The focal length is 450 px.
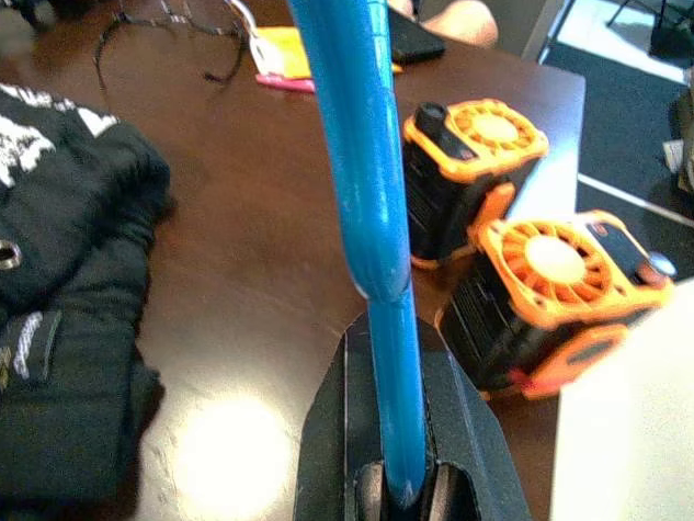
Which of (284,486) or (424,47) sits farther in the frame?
(424,47)

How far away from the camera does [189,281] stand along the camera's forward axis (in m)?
0.26

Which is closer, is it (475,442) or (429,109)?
(475,442)

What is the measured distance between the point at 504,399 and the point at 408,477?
0.20 m

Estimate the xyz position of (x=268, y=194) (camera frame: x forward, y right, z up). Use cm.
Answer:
(32.0, -5.7, 4.8)

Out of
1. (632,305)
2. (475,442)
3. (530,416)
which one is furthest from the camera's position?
(530,416)

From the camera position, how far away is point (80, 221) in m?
0.23

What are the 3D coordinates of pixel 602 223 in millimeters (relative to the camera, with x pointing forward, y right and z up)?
(220, 127, 19)

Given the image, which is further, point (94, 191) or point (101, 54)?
point (101, 54)

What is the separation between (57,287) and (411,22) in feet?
1.61

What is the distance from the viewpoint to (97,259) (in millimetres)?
238

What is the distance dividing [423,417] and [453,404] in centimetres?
1.1

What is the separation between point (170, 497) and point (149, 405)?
0.04m

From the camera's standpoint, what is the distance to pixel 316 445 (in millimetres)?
69

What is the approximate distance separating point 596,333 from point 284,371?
0.488 feet

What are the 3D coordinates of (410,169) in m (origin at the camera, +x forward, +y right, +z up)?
(0.238, 0.034, 0.049)

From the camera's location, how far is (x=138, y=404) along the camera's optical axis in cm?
20.5

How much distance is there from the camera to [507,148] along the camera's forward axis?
0.23 meters

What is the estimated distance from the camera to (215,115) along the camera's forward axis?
0.38 meters

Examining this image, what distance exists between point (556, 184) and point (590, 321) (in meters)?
0.23

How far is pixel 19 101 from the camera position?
0.908 ft

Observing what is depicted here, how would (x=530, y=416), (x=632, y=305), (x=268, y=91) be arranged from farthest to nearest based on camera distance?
(x=268, y=91) > (x=530, y=416) > (x=632, y=305)

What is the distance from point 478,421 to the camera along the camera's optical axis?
0.07 m
